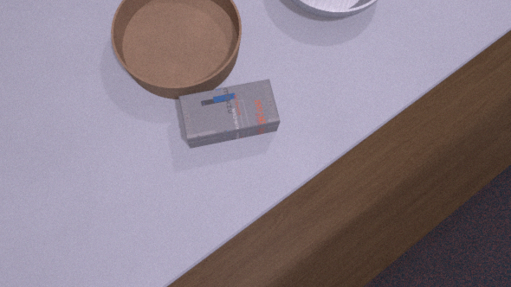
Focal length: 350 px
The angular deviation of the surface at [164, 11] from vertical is 90 degrees.
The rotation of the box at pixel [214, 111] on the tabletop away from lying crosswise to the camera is 13 degrees.
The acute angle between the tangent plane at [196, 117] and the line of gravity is 90 degrees.
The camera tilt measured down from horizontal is 73 degrees.
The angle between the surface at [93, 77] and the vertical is 90 degrees.
